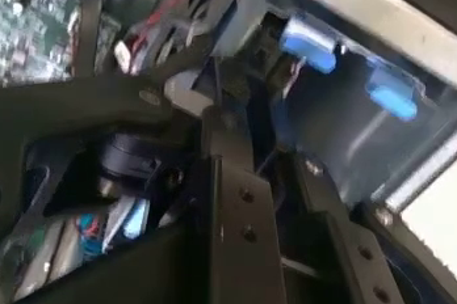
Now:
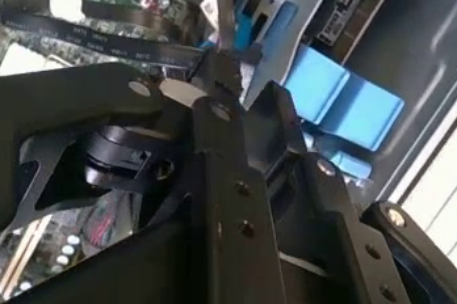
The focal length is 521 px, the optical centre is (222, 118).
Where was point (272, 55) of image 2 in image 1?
hidden
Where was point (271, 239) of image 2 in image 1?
on the gripper
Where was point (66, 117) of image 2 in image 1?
on the gripper
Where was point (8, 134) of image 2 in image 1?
on the gripper
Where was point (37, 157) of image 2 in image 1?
on the gripper
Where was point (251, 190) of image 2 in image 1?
on the gripper
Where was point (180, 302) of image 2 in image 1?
on the gripper
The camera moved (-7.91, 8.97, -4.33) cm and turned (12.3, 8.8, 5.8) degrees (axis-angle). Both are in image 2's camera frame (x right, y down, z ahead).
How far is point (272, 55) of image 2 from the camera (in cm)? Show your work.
Match in image 1: hidden, so can't triangulate
Estimated depth ~ 22.9 cm
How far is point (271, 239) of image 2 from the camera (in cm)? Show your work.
Match in image 1: it moves with the camera, so can't triangulate
Estimated depth ~ 8.4 cm
